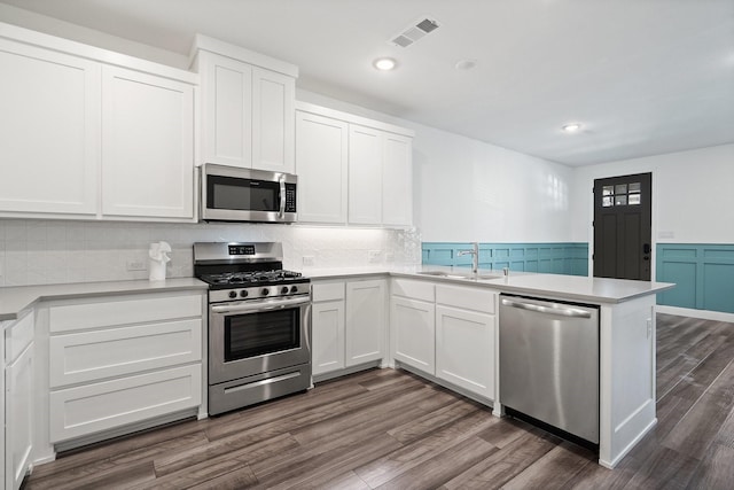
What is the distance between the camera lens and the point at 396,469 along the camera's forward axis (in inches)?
77.1

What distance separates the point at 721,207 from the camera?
5523mm

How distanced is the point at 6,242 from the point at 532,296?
3.43m

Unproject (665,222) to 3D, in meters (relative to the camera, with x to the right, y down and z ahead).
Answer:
(5.00, -0.38, 6.04)

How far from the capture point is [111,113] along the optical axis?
2402 mm

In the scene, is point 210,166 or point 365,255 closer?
point 210,166

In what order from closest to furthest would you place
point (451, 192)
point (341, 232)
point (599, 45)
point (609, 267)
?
point (599, 45) < point (341, 232) < point (451, 192) < point (609, 267)

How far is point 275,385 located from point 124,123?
2149 millimetres

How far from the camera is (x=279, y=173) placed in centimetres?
301

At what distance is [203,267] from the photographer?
2.94m

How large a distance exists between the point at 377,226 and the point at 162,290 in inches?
84.0

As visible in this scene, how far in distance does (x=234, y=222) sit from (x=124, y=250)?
818 mm

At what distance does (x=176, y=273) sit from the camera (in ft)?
9.61

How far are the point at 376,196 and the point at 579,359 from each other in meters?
2.35

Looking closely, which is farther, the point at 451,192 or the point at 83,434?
the point at 451,192

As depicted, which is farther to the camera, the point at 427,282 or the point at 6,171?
the point at 427,282

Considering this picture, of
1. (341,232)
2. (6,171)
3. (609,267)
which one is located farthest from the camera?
(609,267)

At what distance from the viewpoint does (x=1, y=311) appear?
153 centimetres

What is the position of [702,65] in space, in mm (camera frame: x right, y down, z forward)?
(2839, -1514, 3053)

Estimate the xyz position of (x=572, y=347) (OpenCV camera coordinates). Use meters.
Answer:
(1.20, 0.60, 2.11)

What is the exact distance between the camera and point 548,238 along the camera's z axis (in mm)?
6680

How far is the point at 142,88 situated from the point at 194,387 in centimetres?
208

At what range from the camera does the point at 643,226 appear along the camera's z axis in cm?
629
